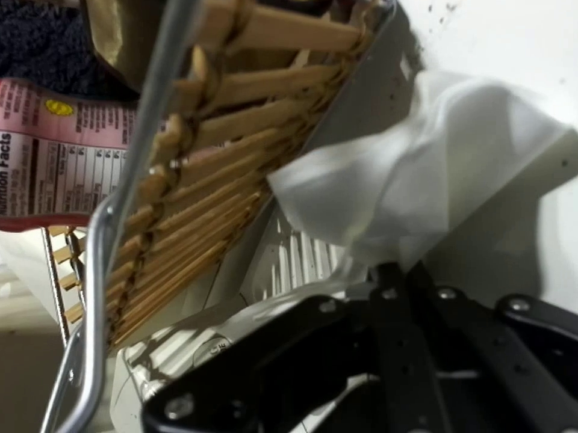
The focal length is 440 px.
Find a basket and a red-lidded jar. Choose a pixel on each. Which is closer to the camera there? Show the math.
Basket: at (265, 81), depth ≈ 12.2 cm
Red-lidded jar: at (49, 157), depth ≈ 18.7 cm
Compare the depths: 12.2 < 18.7
Closer: basket
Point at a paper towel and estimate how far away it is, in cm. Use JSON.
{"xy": [439, 162], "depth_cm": 12.5}
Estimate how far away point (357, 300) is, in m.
0.133
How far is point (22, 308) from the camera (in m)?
0.604
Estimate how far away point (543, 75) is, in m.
0.126
